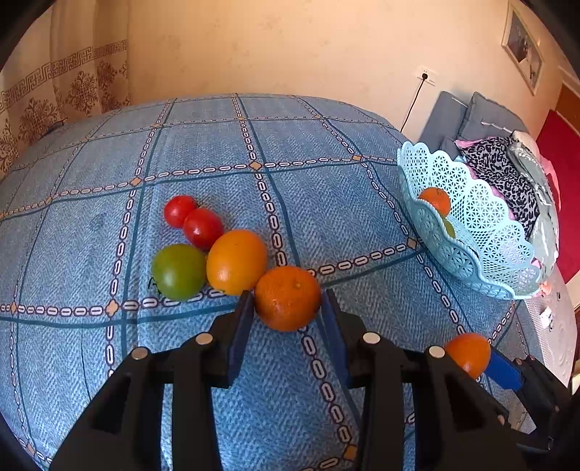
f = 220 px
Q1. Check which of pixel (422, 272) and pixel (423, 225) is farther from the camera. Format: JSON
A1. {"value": "pixel (422, 272)"}

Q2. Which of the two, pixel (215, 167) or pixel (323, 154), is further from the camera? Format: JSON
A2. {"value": "pixel (323, 154)"}

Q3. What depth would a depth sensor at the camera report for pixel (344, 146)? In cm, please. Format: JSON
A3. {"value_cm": 27.3}

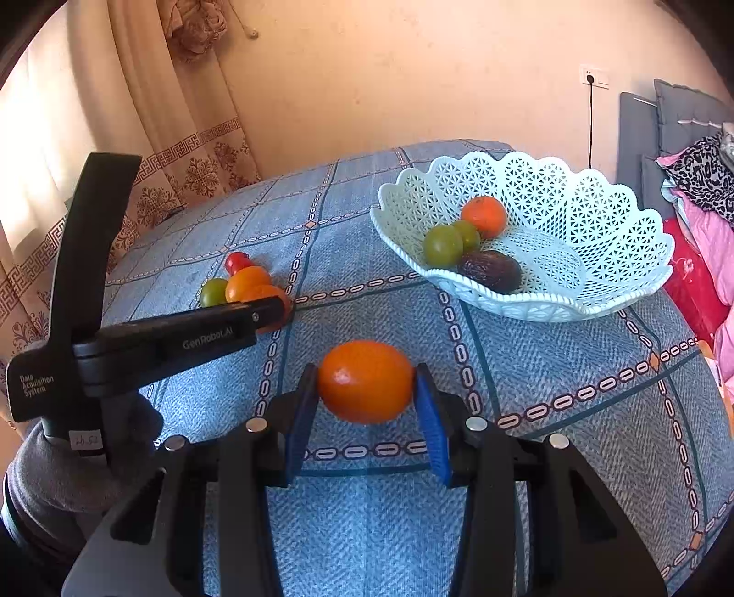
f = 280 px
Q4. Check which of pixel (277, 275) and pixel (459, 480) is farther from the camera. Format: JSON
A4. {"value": "pixel (277, 275)"}

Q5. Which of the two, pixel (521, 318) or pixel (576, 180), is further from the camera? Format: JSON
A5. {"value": "pixel (576, 180)"}

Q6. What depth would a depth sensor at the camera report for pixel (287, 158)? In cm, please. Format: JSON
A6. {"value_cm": 106.2}

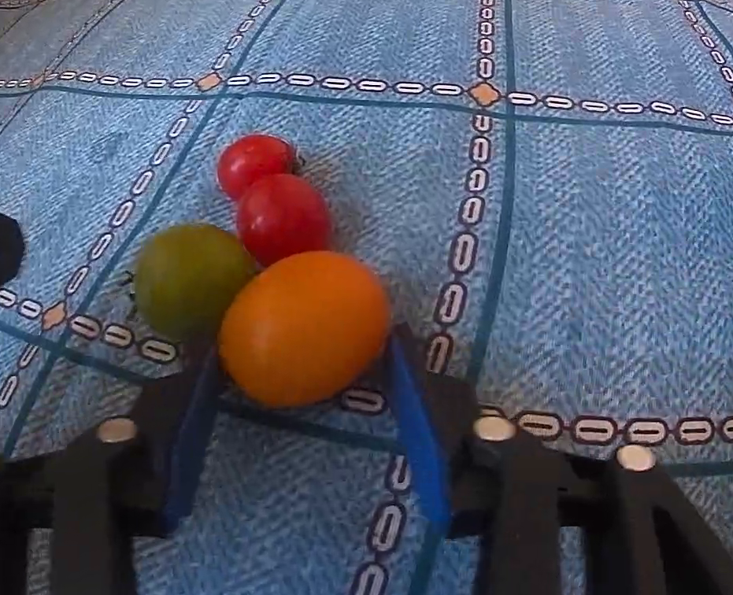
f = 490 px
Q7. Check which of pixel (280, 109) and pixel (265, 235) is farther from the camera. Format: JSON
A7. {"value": "pixel (280, 109)"}

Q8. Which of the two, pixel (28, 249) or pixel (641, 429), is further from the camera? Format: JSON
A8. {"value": "pixel (28, 249)"}

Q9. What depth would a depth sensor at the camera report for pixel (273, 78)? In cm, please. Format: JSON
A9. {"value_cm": 19.9}

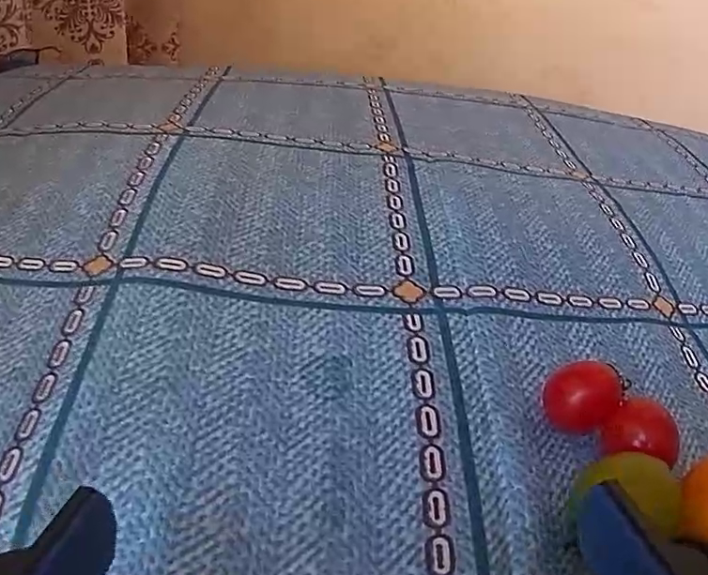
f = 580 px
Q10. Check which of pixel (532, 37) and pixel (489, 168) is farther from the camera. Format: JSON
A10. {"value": "pixel (532, 37)"}

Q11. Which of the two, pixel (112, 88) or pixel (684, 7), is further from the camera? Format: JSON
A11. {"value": "pixel (684, 7)"}

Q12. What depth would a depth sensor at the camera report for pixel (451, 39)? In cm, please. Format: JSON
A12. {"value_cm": 99.0}

